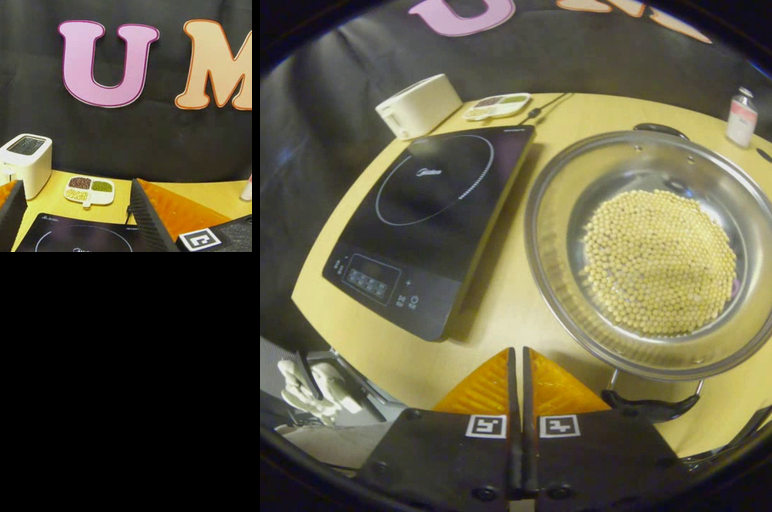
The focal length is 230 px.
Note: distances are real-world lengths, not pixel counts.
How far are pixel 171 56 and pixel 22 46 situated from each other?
51.6 cm

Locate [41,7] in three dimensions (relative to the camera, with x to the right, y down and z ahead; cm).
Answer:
(-28.3, -45.8, 65.0)

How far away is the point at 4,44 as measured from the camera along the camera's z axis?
692mm

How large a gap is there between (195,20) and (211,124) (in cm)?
39.3

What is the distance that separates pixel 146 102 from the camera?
0.742m

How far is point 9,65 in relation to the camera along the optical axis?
71.6 centimetres

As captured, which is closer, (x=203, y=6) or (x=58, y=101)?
(x=203, y=6)

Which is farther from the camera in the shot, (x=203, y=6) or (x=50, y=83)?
(x=50, y=83)

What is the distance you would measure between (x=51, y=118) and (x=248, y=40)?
0.748 m

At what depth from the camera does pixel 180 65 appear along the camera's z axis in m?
0.694

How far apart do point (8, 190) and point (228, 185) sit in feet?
2.912

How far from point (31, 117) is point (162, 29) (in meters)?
0.570

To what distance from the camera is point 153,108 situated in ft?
2.454

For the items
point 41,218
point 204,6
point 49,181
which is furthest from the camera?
point 49,181

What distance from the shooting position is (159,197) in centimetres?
13.9

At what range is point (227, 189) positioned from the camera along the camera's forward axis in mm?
802

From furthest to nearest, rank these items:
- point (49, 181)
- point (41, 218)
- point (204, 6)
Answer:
point (49, 181)
point (204, 6)
point (41, 218)

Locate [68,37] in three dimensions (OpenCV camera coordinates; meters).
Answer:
(-0.180, -0.320, 0.668)

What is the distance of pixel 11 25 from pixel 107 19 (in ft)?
1.175

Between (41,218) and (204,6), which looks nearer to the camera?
(41,218)

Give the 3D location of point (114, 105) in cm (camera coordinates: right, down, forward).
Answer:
(-3.7, -7.7, 74.8)

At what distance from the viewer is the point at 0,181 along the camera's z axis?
0.553 metres

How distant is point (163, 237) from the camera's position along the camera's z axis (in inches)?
3.77
